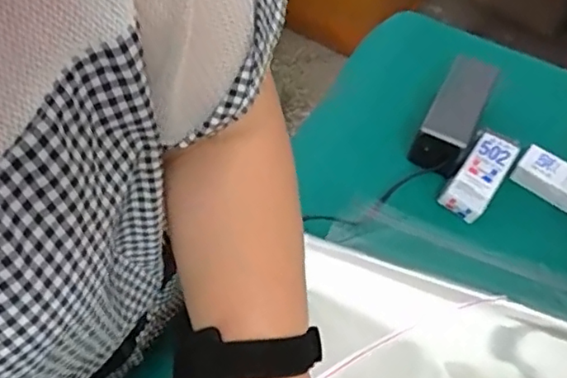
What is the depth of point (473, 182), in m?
0.592
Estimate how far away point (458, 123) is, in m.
0.601
